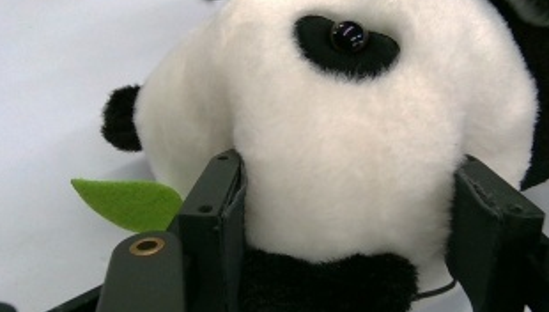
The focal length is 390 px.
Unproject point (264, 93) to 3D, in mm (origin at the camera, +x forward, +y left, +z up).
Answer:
(93, 2, 15)

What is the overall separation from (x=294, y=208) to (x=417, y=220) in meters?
0.03

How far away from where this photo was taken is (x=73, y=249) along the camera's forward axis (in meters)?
0.16

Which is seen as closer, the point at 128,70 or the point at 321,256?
the point at 321,256

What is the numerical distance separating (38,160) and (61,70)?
0.06 metres

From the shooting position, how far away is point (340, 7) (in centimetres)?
10.5

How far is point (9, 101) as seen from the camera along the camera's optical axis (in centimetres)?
19.7

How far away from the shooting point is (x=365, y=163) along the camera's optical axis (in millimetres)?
86

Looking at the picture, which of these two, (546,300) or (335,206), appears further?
(335,206)

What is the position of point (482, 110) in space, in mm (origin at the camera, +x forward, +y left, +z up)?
(92, -52, 11)

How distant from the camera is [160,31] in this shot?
0.25m

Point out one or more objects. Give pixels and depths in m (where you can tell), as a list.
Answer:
- green felt leaf (126, 202)
- black ear (121, 119): 0.146 m

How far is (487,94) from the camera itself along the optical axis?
3.64 inches

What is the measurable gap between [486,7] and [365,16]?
0.04 m

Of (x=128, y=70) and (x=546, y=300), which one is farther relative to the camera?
(x=128, y=70)

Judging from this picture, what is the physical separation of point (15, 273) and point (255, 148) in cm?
11.9

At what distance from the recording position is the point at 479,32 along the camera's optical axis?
0.10 meters

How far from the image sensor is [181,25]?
0.854 feet
